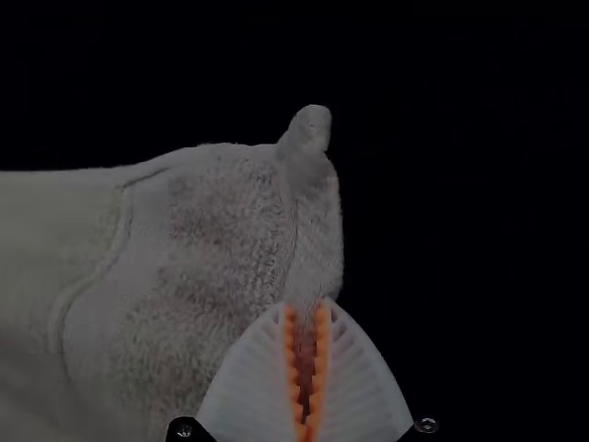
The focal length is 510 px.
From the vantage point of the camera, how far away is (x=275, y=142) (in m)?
0.219
